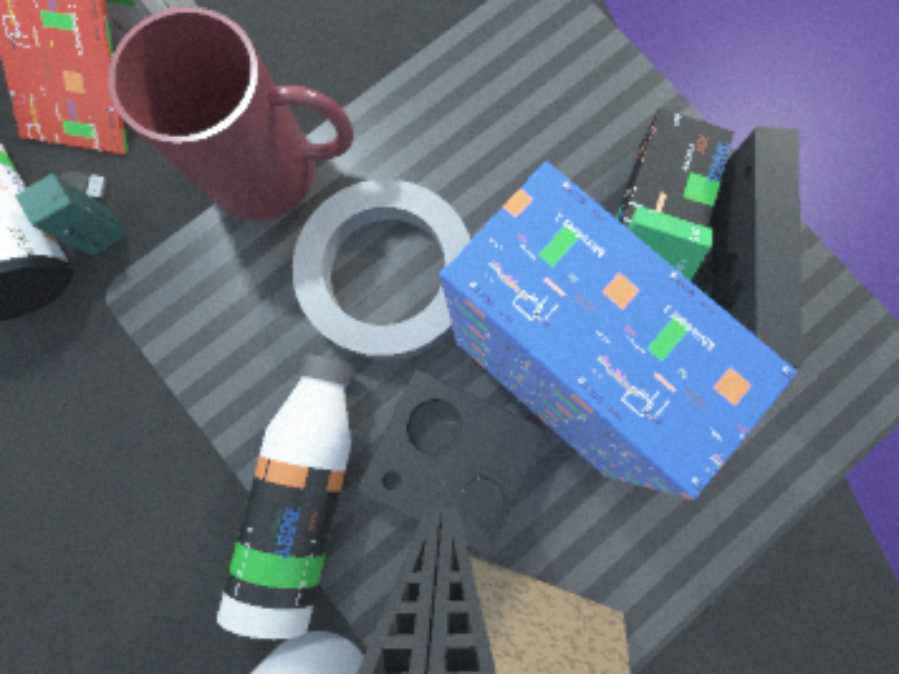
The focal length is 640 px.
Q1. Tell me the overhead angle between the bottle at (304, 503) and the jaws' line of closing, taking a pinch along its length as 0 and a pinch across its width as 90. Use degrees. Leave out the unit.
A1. 78

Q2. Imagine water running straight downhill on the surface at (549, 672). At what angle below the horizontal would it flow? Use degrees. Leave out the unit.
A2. 66

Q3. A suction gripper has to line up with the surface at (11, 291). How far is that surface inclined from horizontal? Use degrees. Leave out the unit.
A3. 90

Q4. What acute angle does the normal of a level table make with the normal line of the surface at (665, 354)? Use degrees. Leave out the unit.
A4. 0

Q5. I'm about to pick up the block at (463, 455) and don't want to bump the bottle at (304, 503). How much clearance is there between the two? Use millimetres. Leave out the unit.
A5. 9

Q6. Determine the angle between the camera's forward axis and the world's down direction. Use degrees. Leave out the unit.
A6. 10

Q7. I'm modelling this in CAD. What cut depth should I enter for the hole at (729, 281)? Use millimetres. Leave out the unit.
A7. 6

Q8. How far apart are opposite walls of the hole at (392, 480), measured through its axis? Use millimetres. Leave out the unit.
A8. 11

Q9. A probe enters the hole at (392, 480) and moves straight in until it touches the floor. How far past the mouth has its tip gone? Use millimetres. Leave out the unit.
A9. 9

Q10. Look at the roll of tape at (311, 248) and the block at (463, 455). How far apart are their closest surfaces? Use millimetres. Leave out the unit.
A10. 11

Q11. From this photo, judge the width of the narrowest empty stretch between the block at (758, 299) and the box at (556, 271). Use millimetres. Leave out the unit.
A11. 33

